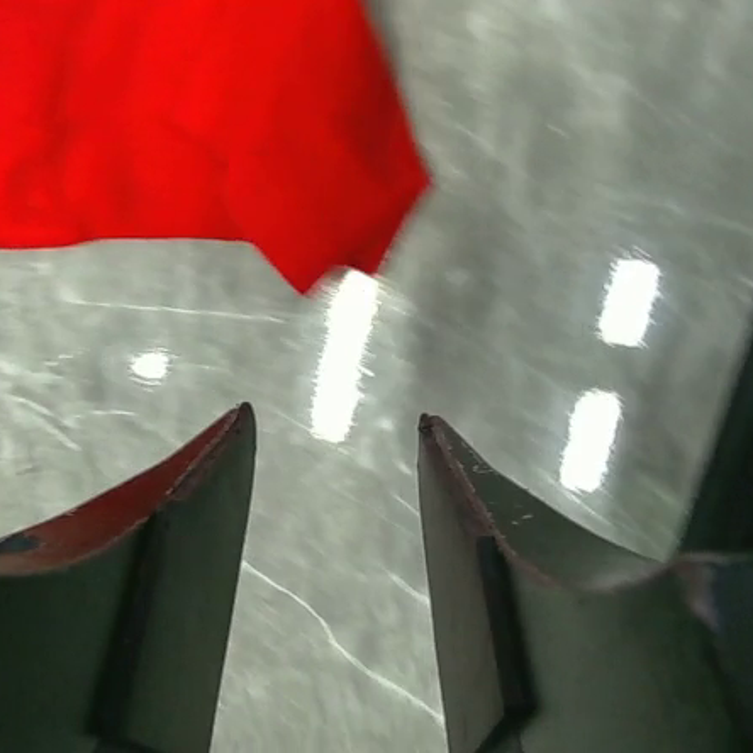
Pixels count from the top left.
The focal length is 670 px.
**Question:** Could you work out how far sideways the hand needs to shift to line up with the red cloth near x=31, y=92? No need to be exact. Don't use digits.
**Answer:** Thirteen centimetres to the left.

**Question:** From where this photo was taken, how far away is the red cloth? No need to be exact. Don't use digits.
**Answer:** Twenty-six centimetres.

